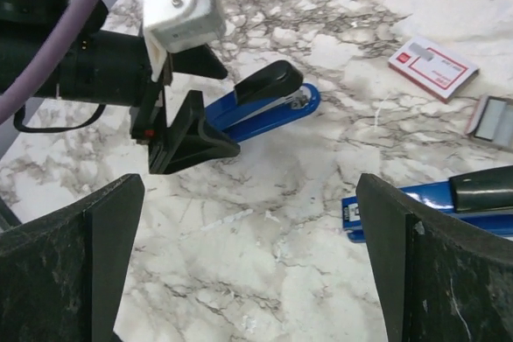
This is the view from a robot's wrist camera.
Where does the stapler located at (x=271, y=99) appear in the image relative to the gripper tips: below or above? Above.
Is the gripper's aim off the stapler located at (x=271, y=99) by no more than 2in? No.
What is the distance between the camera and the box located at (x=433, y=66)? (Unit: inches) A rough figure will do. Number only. 13
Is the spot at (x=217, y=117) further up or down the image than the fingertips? Up.
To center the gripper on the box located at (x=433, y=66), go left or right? right
